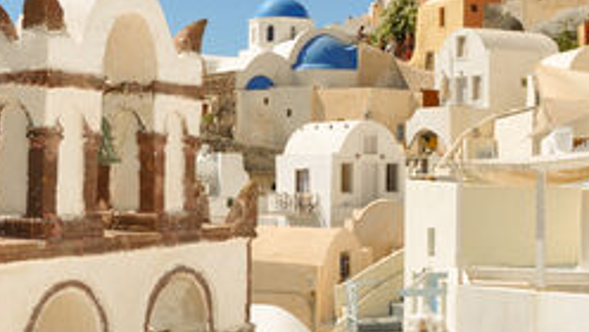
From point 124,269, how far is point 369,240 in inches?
905

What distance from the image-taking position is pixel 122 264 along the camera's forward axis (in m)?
9.99

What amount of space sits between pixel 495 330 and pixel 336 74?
103ft

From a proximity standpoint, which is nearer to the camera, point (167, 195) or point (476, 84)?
point (167, 195)

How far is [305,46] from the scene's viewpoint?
51462 mm

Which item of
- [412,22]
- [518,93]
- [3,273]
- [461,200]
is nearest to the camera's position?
[3,273]

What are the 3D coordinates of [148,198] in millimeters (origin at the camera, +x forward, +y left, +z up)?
(10586, 1370, -298)

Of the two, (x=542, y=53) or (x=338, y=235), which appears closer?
(x=338, y=235)

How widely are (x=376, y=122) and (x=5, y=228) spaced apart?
34095 mm

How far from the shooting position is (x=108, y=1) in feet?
32.5

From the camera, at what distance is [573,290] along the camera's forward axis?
64.9 feet

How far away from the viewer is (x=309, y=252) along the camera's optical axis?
102 ft

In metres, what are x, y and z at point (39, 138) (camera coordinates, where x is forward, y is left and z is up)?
(9.37, 2.11, 0.23)

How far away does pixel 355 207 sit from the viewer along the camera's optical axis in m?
38.2

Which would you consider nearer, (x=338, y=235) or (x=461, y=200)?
(x=461, y=200)

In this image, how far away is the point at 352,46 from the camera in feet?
167

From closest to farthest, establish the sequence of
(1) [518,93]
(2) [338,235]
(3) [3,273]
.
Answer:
(3) [3,273] → (2) [338,235] → (1) [518,93]

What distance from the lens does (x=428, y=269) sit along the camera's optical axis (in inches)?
937

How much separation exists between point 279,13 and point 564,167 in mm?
48758

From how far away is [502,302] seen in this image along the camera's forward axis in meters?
18.5

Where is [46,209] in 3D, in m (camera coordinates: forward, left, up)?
(9.28, 2.02, -0.35)

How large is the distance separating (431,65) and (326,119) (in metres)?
7.85

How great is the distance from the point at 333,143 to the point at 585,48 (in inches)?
368
